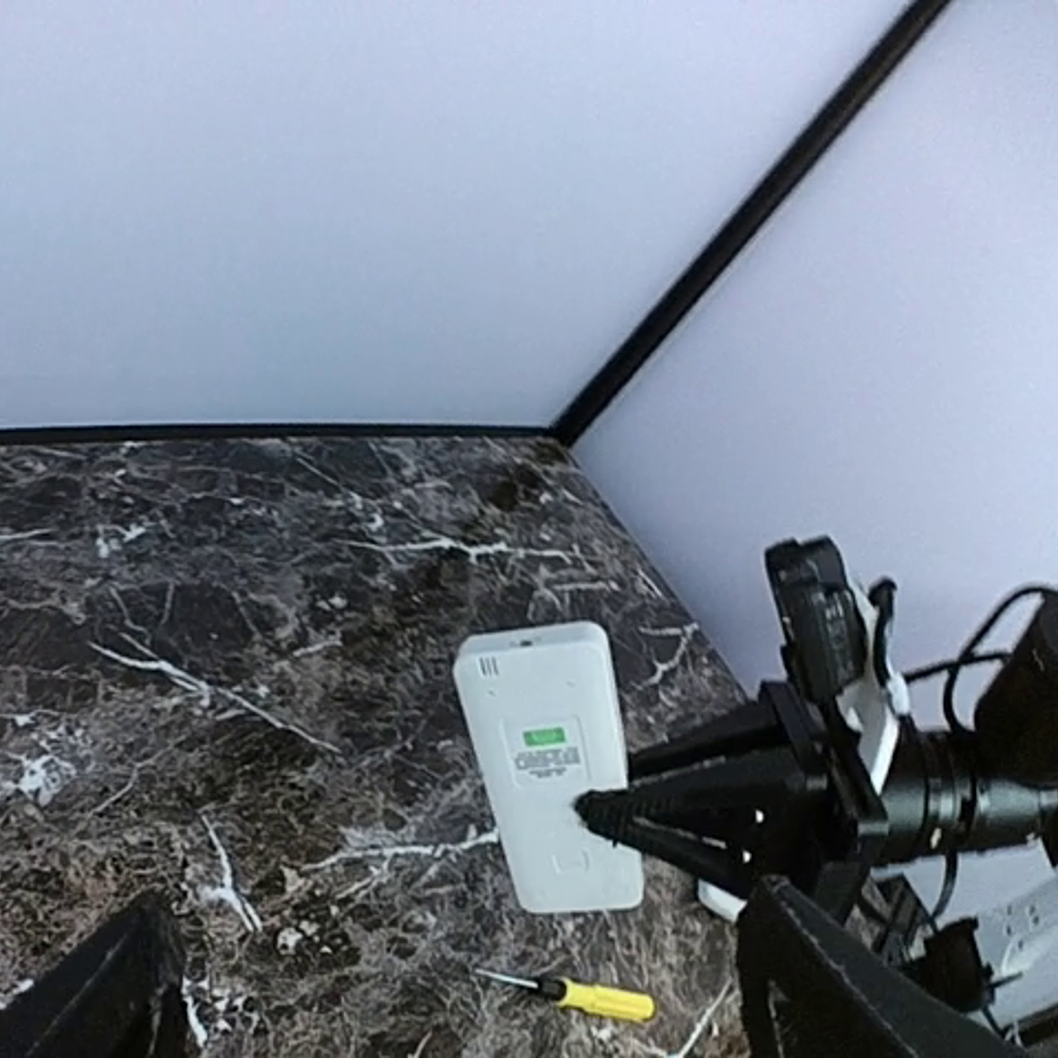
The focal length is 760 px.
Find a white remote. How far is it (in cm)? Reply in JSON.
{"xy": [536, 688], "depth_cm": 26.0}
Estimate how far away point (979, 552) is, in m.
0.671
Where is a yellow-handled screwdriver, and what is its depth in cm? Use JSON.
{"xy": [600, 1001], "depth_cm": 41.8}
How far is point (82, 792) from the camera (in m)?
0.355
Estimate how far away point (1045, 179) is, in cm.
56.4
